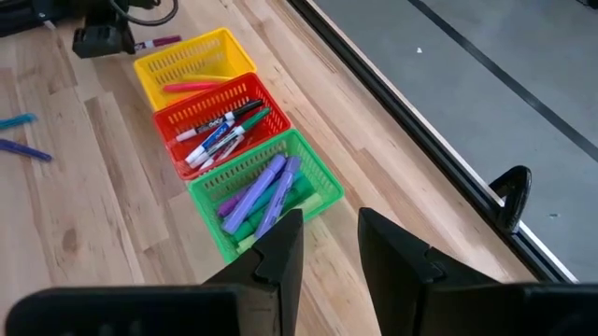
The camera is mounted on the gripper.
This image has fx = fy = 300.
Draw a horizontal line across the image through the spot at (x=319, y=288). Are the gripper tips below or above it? In the image, the gripper tips are above the spot at (x=319, y=288).
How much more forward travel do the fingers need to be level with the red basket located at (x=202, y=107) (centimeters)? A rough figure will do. 33 centimeters forward.
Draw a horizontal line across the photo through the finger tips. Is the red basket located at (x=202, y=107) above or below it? In the photo, the red basket located at (x=202, y=107) is above the finger tips.
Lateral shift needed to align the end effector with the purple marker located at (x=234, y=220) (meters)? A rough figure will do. 0.09 meters to the left or so.
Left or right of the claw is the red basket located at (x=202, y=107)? It's left for the red basket located at (x=202, y=107).
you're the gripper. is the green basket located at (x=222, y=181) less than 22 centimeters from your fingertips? no
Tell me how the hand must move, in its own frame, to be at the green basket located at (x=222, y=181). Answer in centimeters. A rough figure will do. Move the gripper 11 centimeters to the left, 9 centimeters down and 25 centimeters forward.
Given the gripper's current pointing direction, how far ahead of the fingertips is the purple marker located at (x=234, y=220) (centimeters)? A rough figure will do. 21 centimeters more.
